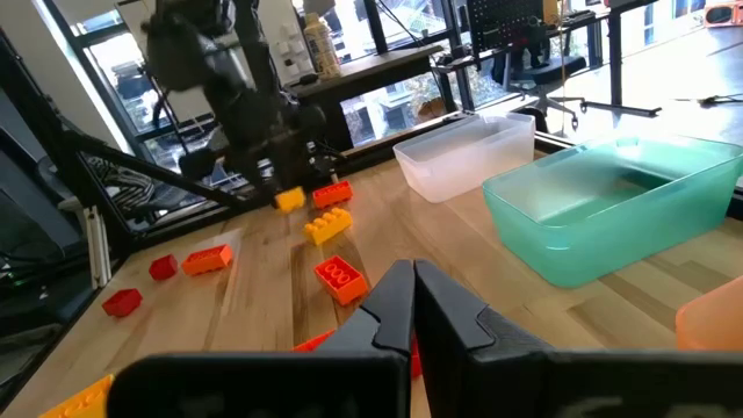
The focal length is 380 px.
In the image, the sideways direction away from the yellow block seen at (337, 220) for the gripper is right.
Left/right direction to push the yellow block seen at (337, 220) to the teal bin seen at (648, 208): right.
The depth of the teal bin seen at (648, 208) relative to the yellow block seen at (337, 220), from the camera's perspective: closer.
